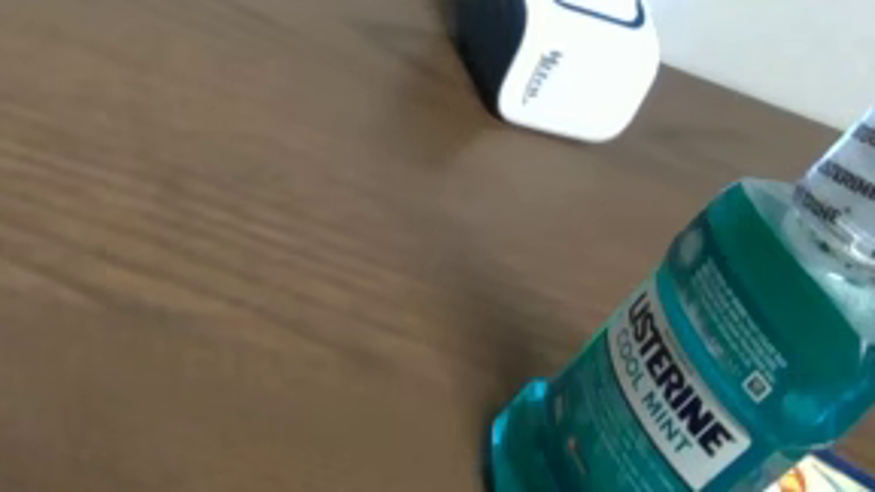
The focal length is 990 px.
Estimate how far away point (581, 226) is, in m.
0.481
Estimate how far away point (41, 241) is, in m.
0.330
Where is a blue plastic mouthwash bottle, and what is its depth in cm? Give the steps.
Pixel: (742, 356)
Edge pixels: (662, 260), (838, 436)
Size in pixels = sqrt((838 - 662)^2 + (436 - 260)^2) = 249 px
True size ≈ 6.2 cm
Depth = focal length * true size / size in pixels = 990 * 6.2 / 249 = 24.7 cm
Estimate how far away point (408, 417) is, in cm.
33.9
